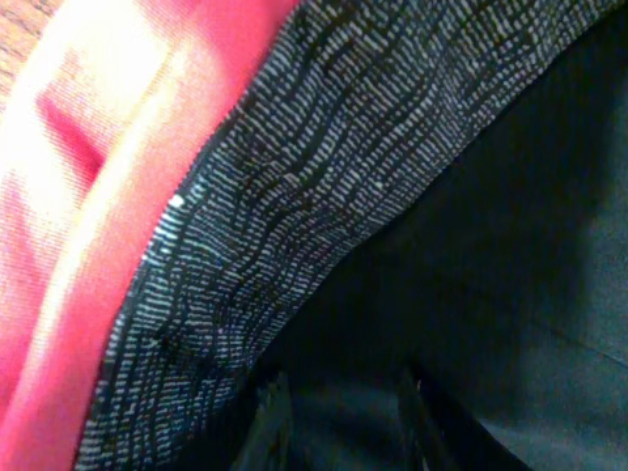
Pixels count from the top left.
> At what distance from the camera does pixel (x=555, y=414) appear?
I'd estimate 10.1 cm.
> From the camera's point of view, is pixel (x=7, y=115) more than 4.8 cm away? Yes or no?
Yes
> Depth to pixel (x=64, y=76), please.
About 8.0 cm.
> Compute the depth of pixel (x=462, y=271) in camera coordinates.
Approximately 9.7 cm.
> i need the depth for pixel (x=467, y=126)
Somewhere near 8.8 cm.
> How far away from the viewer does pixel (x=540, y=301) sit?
Maybe 9.9 cm.
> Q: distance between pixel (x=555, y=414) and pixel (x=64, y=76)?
It's about 13.0 cm.
